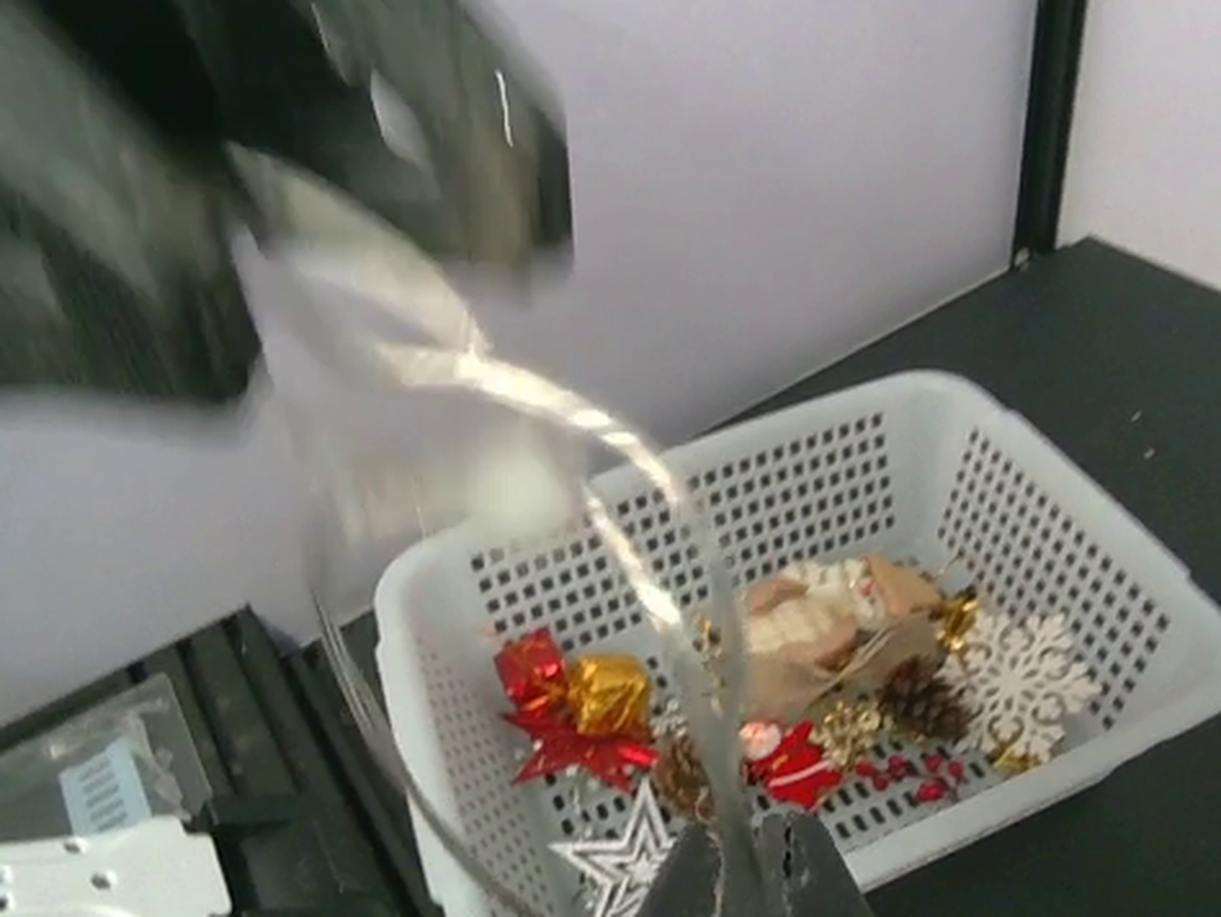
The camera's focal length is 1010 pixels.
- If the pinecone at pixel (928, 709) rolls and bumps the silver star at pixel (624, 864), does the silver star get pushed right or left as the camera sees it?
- Left.
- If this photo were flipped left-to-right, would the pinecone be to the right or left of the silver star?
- Left.
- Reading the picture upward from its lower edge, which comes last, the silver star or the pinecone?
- The pinecone.
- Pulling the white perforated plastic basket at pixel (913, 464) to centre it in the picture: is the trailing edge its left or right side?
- Right.
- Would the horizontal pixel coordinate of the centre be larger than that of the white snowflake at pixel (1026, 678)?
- No.
